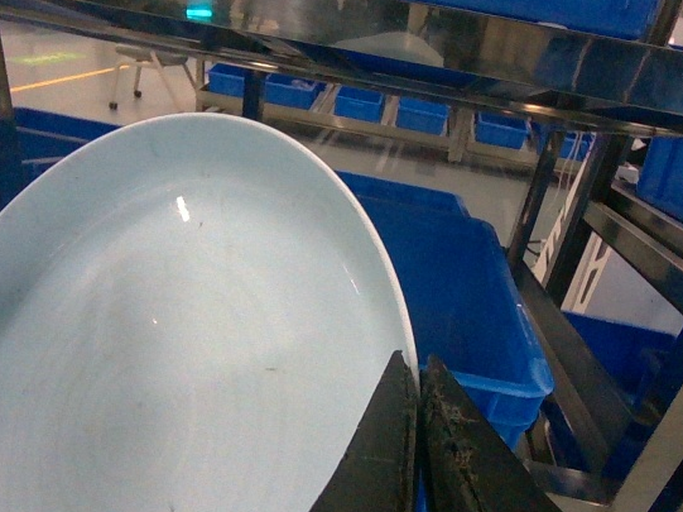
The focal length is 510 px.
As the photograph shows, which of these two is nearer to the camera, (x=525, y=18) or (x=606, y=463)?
(x=525, y=18)

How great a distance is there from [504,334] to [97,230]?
1.352 feet

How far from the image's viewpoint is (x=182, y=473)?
13.5 centimetres

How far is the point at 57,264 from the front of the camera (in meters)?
0.173

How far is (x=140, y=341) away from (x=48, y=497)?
0.158 feet

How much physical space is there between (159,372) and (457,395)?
3.95 inches

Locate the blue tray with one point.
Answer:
(466,306)

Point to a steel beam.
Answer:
[364, 51]

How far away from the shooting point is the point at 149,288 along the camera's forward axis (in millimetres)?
161

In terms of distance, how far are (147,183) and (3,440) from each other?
0.291 ft

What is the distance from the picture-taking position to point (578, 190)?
1079 mm

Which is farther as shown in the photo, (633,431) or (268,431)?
(633,431)

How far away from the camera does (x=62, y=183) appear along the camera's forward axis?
16.4 cm

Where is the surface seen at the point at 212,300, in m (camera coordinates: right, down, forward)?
(-0.038, 0.013, 0.151)

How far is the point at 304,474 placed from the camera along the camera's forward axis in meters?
0.119

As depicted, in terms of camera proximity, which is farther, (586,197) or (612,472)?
(586,197)

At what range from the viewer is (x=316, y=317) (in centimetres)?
13.1

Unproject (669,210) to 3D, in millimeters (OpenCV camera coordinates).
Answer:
(687, -95, 1022)

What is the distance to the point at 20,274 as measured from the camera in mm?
171
